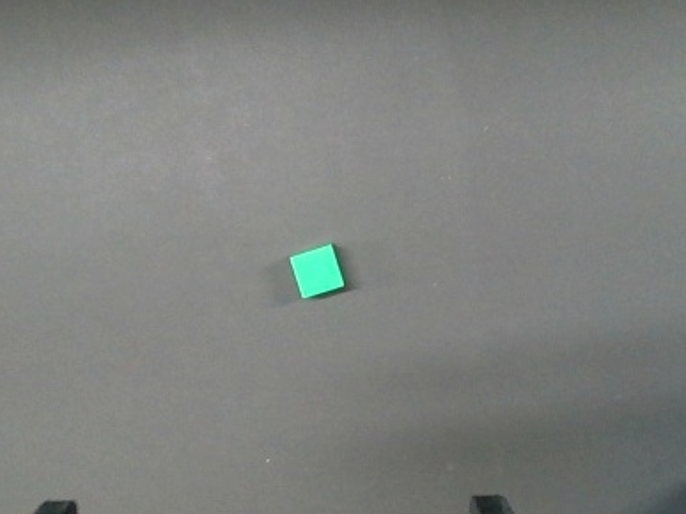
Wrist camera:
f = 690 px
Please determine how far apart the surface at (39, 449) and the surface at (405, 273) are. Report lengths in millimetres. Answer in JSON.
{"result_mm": 355}
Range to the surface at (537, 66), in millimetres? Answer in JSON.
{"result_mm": 574}
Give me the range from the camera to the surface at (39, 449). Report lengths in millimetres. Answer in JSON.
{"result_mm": 589}
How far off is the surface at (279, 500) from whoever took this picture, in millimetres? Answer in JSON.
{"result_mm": 591}
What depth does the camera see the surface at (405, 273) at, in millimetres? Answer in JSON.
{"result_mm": 583}
